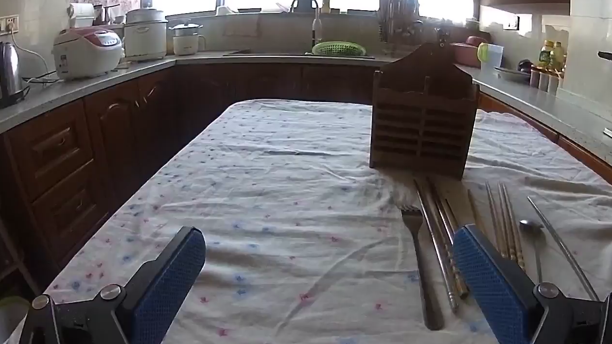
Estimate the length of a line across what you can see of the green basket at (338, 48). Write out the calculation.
Physical span ≈ 28.9 cm
Edge pixels: (312, 48), (365, 50)
Span in the image = √((365 − 312)² + (50 − 48)²) = 53 px
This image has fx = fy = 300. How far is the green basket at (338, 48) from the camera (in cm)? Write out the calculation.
Depth = focal length × physical span ÷ span in the image = 300 × 28.9 ÷ 53 = 163.6 cm
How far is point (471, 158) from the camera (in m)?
0.47
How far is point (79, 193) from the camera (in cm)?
75.8
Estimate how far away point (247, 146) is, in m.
0.48
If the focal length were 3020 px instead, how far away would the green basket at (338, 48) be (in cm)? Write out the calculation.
Depth = focal length × physical span ÷ span in the image = 3020 × 28.9 ÷ 53 = 1646.8 cm
